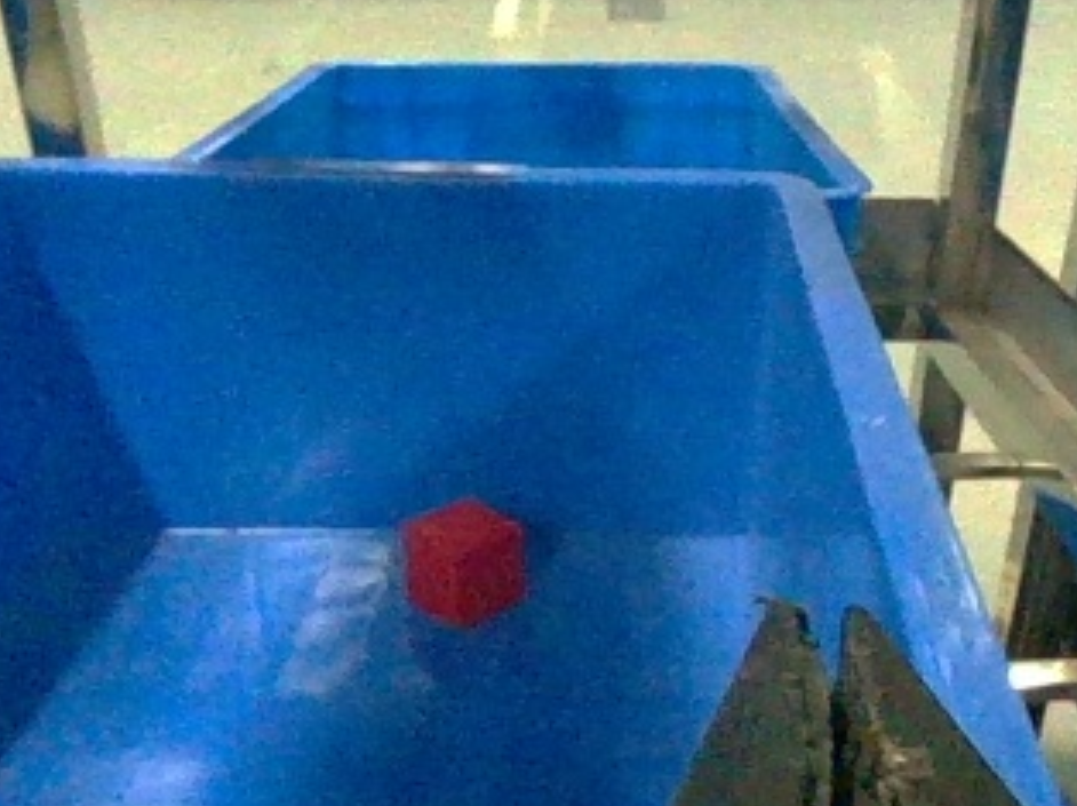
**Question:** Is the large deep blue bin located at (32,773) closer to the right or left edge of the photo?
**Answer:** left

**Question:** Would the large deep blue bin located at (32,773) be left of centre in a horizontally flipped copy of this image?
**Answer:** no

